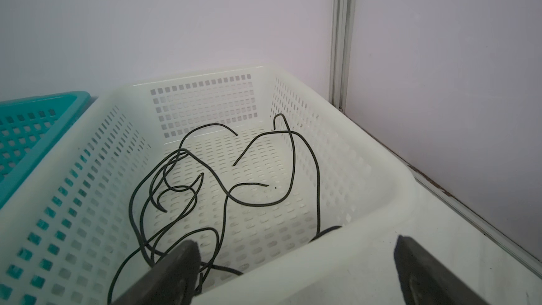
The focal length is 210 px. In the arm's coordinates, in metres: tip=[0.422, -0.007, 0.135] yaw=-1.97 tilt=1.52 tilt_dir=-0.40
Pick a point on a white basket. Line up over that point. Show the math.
White basket: at (67, 239)
Going straight down, the gripper lands at: (294, 272)
Error right in the image ≈ -0.162 m
Error up in the image ≈ 0.038 m
Image right, in the arm's axes = (cos(yaw), sin(yaw)) = (cos(-1.97), sin(-1.97)) = (-0.389, -0.921)
Image up, in the arm's axes = (-sin(yaw), cos(yaw)) = (0.921, -0.389)
Move = error right · image right + error up · image up = -0.162 · (-0.389, -0.921) + 0.038 · (0.921, -0.389) = (0.098, 0.134) m
New position = tip + move = (0.422, -0.007) + (0.098, 0.134) = (0.520, 0.127) m
Distance to move = √(0.098² + 0.134²) = 0.166 m
Lined up to begin with (within 0.02 m)? 0.166 ≥ 0.02, so no
